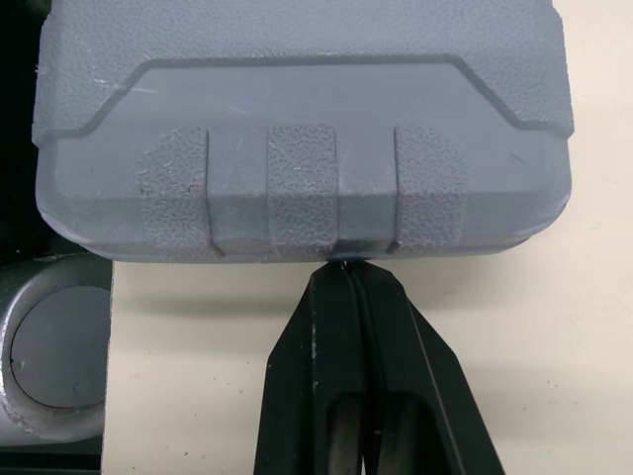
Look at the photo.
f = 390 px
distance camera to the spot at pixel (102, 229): 0.072 m
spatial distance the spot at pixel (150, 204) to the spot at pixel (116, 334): 0.069 m
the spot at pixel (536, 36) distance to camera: 0.074 m
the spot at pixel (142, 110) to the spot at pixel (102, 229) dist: 0.024 m
